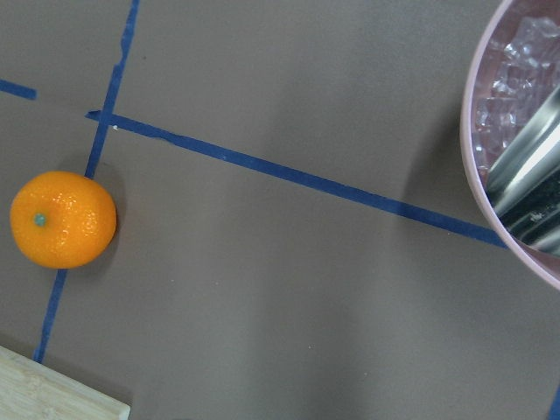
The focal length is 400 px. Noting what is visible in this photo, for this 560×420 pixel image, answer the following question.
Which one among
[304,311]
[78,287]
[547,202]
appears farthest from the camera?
[78,287]

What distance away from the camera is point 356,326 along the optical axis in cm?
31.3

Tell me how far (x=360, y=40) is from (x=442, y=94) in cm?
7.4

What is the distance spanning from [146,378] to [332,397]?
6.27 inches

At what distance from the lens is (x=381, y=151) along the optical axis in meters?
0.306

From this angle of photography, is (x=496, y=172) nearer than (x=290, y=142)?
Yes

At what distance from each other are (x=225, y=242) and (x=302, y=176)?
8.3cm

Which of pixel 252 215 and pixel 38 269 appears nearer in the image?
pixel 252 215

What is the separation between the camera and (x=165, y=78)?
0.337 meters

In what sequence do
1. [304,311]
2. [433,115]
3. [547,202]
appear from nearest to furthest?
1. [547,202]
2. [433,115]
3. [304,311]

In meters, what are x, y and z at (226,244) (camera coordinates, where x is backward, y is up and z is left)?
(-0.331, -0.029, 0.045)

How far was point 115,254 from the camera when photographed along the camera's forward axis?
0.351 meters

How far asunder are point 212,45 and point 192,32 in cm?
2.1

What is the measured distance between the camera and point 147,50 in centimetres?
34.0

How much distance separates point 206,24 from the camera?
0.330 m

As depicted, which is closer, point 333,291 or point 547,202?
point 547,202

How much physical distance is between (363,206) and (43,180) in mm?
245

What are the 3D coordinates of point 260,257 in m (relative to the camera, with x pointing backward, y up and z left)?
(-0.326, -0.040, 0.017)

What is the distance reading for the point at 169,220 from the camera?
0.341 metres

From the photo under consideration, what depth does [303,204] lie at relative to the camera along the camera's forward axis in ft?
1.045

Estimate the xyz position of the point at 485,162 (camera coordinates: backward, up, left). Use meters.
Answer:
(-0.238, 0.027, -0.120)

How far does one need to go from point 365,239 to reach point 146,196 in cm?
18.5

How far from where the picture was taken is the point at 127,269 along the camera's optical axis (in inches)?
13.74
